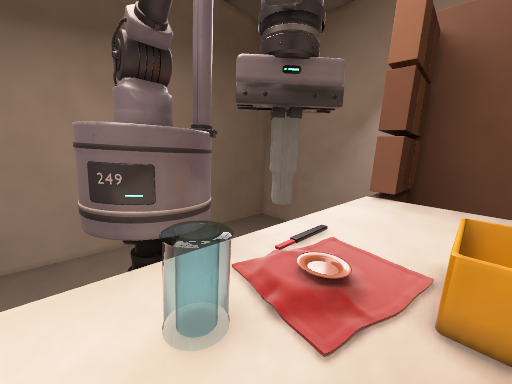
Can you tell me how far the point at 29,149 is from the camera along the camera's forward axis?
5.400 ft

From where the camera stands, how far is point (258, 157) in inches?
133.49

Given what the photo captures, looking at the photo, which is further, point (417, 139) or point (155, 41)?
point (417, 139)

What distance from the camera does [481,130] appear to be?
1437 mm

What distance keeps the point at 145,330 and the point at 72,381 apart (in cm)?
8.1

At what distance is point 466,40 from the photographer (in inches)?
56.89

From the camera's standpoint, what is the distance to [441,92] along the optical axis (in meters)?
1.550

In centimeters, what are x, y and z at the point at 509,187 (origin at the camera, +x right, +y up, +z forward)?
(151.6, 2.7, 137.9)

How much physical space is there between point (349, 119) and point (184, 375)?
2802 mm

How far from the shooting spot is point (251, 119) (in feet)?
10.387

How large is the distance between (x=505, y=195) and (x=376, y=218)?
3.743 ft

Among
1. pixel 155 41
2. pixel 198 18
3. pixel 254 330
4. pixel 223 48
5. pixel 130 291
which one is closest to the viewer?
pixel 254 330

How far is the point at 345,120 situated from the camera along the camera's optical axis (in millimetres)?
2632

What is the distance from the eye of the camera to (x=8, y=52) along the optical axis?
150.3 centimetres

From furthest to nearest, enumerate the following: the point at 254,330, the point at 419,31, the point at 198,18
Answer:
the point at 419,31, the point at 198,18, the point at 254,330

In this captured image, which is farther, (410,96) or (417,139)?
(417,139)

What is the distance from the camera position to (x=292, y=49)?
0.221m

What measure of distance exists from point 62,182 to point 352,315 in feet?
7.314

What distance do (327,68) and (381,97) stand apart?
8.508 feet

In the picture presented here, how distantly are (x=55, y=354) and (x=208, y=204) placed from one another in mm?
439

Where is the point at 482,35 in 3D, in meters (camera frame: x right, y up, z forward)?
(1.371, 0.947, 1.396)

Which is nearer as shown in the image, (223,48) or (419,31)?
(419,31)

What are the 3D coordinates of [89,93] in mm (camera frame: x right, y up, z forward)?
(-1330, 787, 1841)
